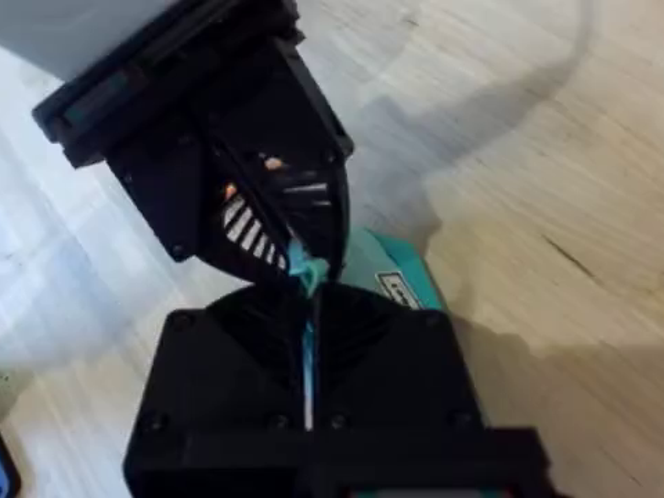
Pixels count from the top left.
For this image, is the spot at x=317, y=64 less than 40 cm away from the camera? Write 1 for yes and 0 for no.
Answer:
1
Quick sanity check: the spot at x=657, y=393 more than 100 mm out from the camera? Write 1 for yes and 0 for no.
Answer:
1
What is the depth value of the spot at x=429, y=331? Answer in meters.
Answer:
0.145 m
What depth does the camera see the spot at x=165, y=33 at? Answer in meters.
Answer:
0.163 m
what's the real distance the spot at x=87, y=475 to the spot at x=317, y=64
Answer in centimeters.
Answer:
33.2 cm
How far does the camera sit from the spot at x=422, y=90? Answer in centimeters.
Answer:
31.7 cm
